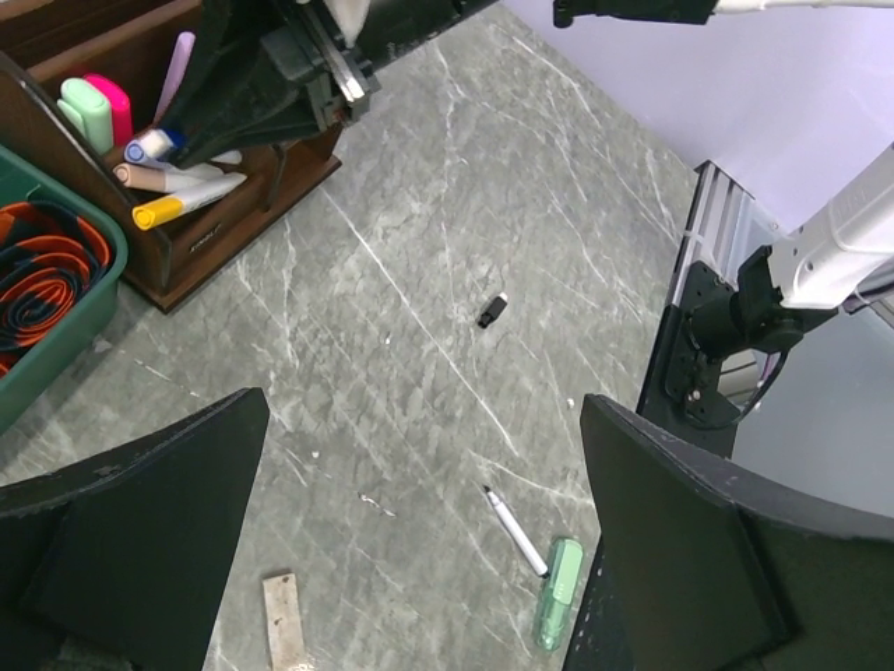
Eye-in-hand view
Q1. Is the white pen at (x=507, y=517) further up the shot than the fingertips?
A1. no

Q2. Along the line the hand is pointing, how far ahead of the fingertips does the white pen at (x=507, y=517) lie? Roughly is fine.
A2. 0.09 m

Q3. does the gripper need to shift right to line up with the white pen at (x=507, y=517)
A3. yes

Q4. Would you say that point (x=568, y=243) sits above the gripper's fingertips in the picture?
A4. yes

